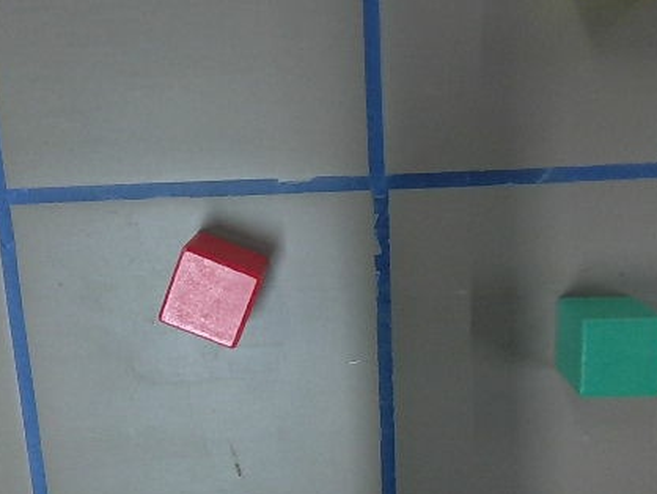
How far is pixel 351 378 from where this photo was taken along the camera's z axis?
485mm

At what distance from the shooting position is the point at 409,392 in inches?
19.16

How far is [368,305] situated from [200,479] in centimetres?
16.9

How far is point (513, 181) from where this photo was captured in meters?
0.459

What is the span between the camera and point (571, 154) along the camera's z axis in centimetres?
45.6

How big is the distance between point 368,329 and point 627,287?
0.170 metres

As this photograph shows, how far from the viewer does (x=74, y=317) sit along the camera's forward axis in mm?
476

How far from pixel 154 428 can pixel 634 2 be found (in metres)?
0.406

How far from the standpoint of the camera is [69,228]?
46.4 centimetres

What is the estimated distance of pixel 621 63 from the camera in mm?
446

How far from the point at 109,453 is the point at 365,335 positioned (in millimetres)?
194

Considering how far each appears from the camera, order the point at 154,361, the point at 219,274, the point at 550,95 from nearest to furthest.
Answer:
the point at 219,274 → the point at 550,95 → the point at 154,361

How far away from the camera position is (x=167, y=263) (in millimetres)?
469

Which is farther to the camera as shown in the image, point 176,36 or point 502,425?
point 502,425

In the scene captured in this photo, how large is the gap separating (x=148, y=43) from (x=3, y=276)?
0.579 ft

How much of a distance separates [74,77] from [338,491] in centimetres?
32.2

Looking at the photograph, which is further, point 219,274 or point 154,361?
point 154,361

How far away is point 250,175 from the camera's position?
458 mm

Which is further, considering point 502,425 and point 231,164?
point 502,425

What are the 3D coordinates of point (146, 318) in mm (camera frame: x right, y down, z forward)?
(-119, 47, 476)

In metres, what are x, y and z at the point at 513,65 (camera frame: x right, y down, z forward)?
(0.112, -0.110, 0.446)

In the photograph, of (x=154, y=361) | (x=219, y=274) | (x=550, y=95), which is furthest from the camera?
(x=154, y=361)

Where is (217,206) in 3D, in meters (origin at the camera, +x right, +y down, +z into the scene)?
(-0.070, -0.025, 0.462)
